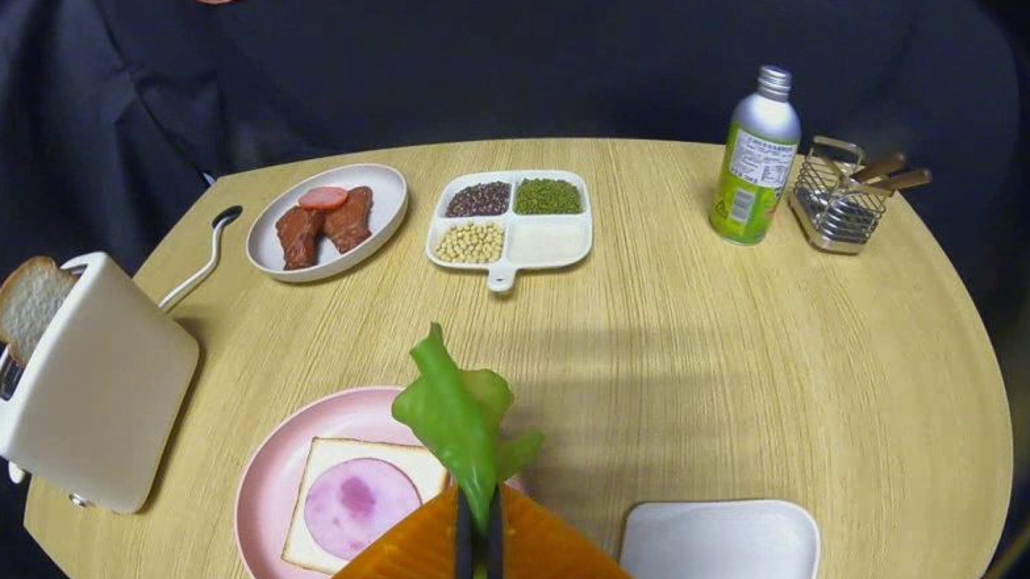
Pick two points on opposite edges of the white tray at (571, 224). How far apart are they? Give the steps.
Physical span: about 16.1 cm
Edge pixels: (428, 235), (591, 226)
Apparent span = sqrt((591 - 428)^2 + (235 - 226)^2) = 163 px
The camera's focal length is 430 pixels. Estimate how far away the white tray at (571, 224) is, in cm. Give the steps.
Depth = focal length * physical span / apparent span = 430 * 16.1 / 163 = 42.5 cm
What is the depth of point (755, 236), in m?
0.346
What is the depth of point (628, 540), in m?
0.221
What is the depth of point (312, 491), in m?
0.245
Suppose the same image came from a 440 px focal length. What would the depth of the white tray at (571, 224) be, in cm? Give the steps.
Depth = focal length * physical span / apparent span = 440 * 16.1 / 163 = 43.5 cm
